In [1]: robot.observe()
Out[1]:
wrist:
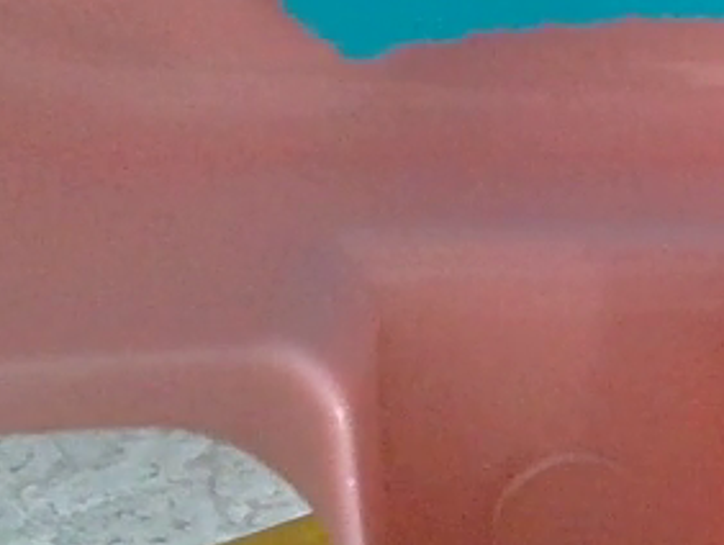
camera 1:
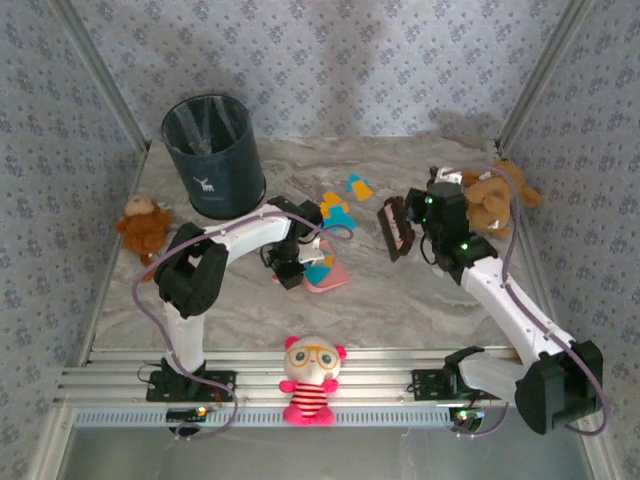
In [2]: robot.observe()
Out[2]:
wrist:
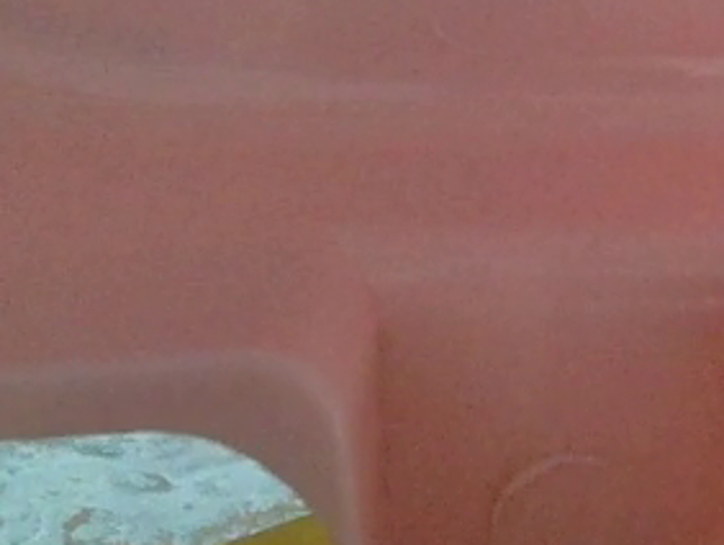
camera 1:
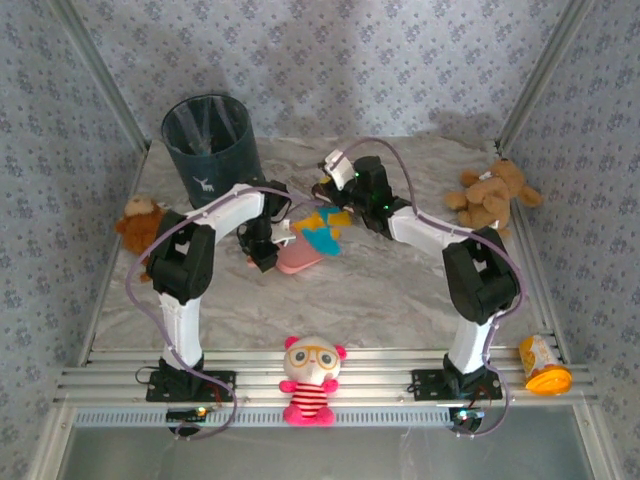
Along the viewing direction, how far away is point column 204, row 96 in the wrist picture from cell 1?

Roughly 7.7 cm.

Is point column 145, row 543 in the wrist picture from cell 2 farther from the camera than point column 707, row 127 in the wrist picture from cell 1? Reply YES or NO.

YES.

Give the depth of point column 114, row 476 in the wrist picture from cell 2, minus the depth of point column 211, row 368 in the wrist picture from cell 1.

10.0 cm.

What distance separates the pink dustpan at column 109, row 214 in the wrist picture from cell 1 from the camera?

Roughly 6.7 cm.

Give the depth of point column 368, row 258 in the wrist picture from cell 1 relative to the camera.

Roughly 5.8 cm.

